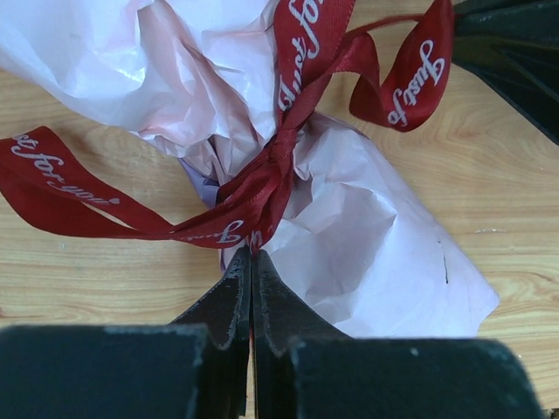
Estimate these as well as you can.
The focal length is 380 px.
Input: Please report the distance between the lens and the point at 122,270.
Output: 183 mm.
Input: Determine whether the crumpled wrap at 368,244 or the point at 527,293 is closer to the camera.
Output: The crumpled wrap at 368,244.
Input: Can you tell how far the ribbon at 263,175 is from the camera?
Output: 126 mm.
